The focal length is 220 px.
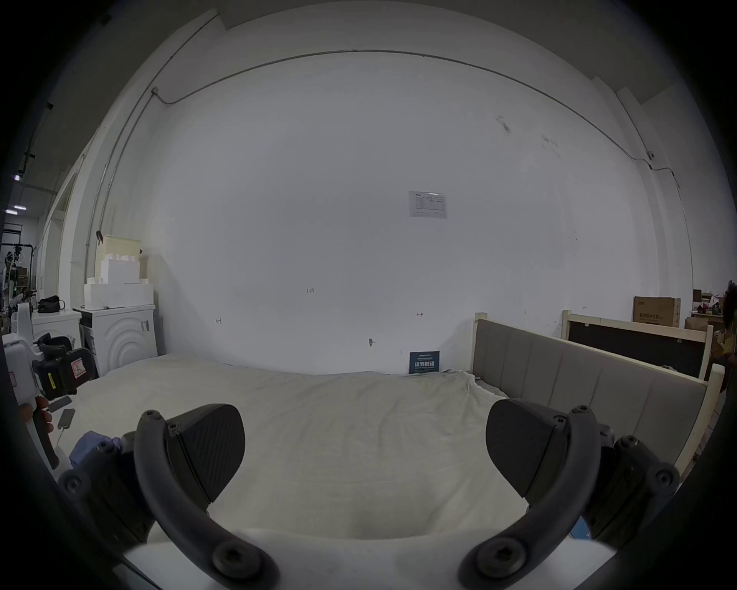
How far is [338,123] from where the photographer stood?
1156 mm

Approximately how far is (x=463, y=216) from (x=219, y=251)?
1.549m

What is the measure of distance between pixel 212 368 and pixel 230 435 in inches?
52.18

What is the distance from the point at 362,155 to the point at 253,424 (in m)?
1.460

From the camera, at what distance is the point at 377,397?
0.863 metres

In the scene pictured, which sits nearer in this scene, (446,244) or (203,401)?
(203,401)

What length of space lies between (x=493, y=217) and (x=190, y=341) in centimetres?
220.5

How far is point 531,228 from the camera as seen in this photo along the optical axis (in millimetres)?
1177

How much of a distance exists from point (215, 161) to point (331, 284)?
1339 mm

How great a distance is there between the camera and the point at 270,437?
0.538 meters

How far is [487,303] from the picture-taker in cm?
119.0

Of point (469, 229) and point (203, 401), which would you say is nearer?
point (203, 401)

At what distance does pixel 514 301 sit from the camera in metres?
1.189

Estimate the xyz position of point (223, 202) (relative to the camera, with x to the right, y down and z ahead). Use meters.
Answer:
(-0.977, -0.629, 1.172)

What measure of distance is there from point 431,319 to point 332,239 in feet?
2.342

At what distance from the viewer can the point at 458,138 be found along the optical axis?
3.810 feet

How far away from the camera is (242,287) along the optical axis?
1.186 meters

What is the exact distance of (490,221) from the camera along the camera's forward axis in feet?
3.868

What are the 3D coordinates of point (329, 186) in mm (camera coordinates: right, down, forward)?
(-235, -644, 1172)

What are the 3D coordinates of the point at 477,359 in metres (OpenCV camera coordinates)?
(0.570, 0.335, 1.028)
